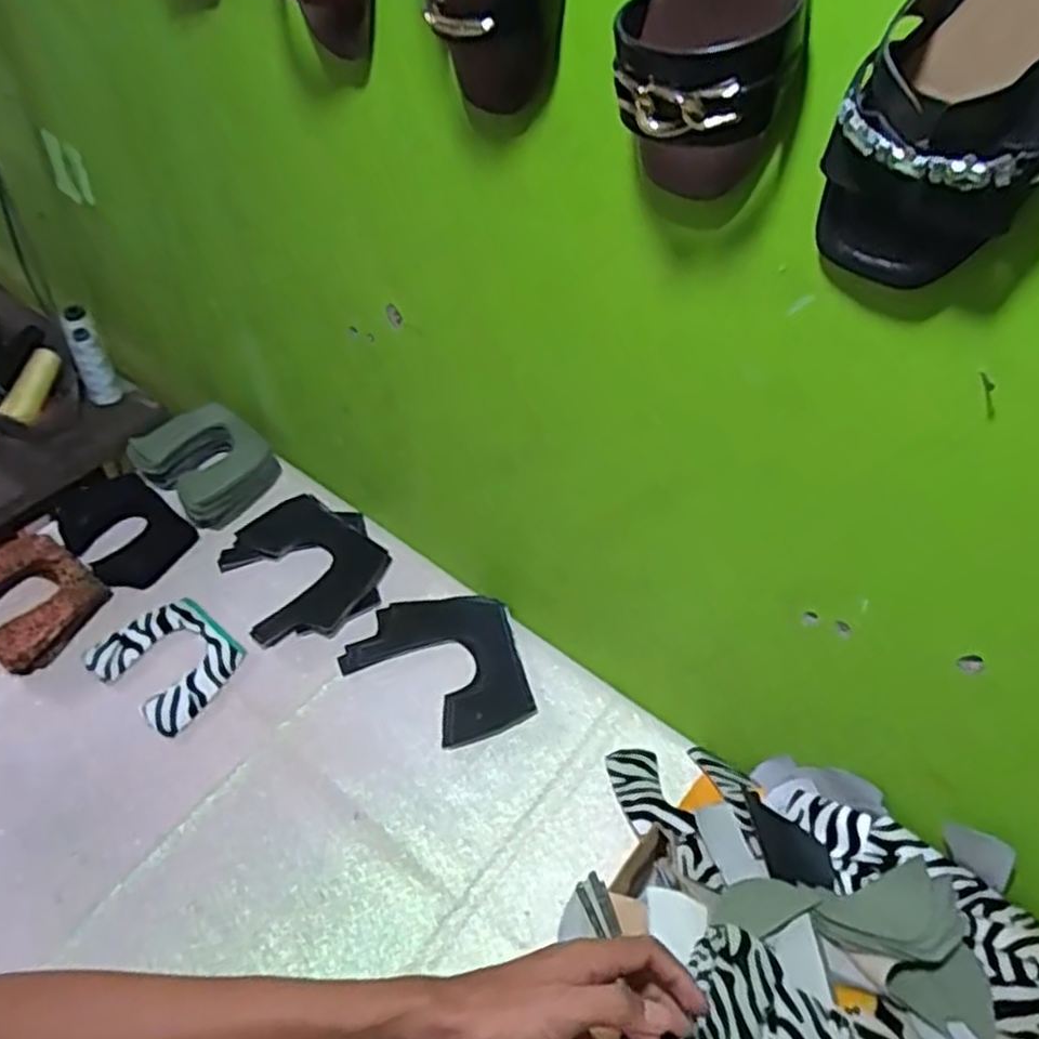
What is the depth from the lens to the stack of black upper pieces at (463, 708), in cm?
88.9
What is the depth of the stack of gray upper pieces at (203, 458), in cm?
102.4
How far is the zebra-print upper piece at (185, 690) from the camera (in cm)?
88.6
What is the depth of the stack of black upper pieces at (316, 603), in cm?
95.9
